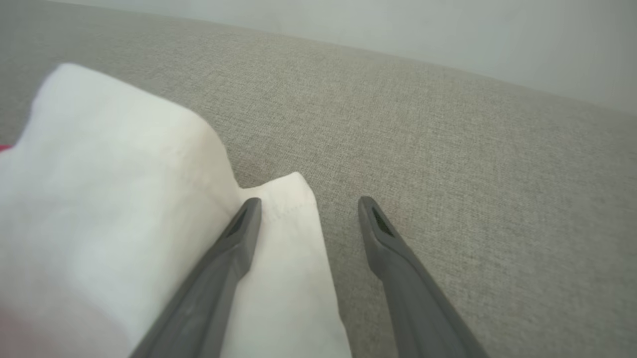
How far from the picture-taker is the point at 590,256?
0.10 metres

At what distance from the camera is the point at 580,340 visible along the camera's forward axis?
0.09 m

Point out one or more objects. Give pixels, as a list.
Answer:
- pale wall (447, 30)
- white sleeve (109, 199)
